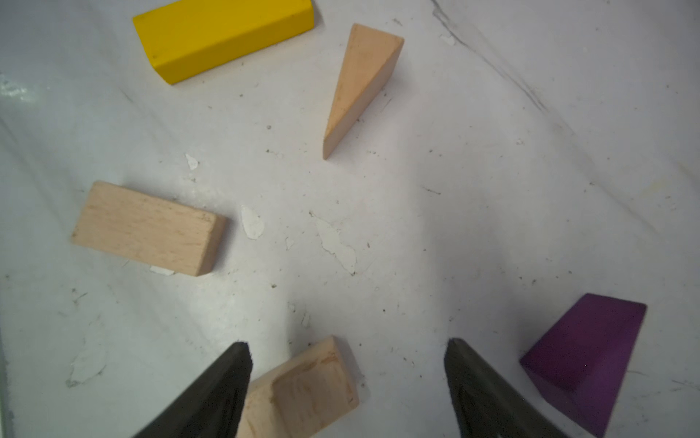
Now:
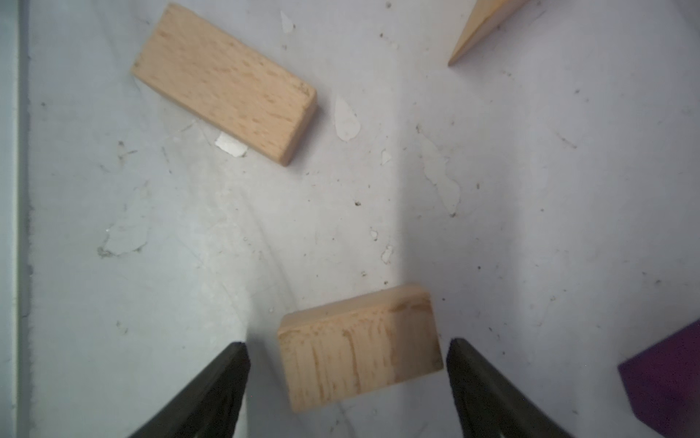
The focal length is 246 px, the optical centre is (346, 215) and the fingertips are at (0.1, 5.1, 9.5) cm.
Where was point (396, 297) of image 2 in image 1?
[307, 357]
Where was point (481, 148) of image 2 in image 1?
[364, 215]
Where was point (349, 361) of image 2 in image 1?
[279, 422]
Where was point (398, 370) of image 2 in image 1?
[321, 417]
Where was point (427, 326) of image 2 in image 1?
[337, 373]
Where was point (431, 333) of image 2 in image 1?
[342, 378]
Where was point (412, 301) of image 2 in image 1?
[321, 357]
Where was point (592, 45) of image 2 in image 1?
[434, 113]
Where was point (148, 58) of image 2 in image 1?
[82, 228]
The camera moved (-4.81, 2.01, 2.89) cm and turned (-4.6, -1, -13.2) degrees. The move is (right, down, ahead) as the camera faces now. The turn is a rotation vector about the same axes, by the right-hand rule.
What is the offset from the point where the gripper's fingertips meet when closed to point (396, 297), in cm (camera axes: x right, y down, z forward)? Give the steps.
Match in image 1: (307, 357)
Lens distortion: small
Corrected for the turn = (307, 357) rotated by (4.6, 1, 13.2) degrees = (285, 320)
Disparity in x = 285 - 396 = -111 px
Pixels from centre = 285 - 346 = -61 px
Depth = (focal length * move right - pixels from centre * move ahead) / disparity = (246 * (-4.81) - (-61) * 2.89) / (-111) = (-1183.26 - (-176.29)) / (-111) = -1006.97 / (-111) = 9.1 cm
Right of the camera ≈ 1.8 cm
Down from the camera ≈ 2.8 cm
From the fingertips = (right, down, depth) - fingertips = (1.8, 2.8, 9.1) - (0.1, 5.1, 9.5) = (1.7, -2.3, -0.4) cm
Is that point where the fingertips would close? no
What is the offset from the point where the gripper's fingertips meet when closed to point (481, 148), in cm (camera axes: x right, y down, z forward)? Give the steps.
Match in image 1: (364, 215)
Lens distortion: small
Corrected for the turn = (364, 215) rotated by (4.6, 1, 13.2) degrees = (370, 200)
Disparity in x = 370 - 481 = -111 px
Pixels from centre = 370 - 346 = 24 px
Depth = (focal length * move right - pixels from centre * move ahead) / disparity = (246 * (-4.81) - 24 * 2.89) / (-111) = (-1183.26 - 69.36) / (-111) = -1252.62 / (-111) = 11.3 cm
Right of the camera ≈ 6.2 cm
Down from the camera ≈ -2.9 cm
From the fingertips = (right, down, depth) - fingertips = (6.2, -2.9, 11.3) - (0.1, 5.1, 9.5) = (6.1, -8.0, 1.8) cm
Is that point where the fingertips would close? no
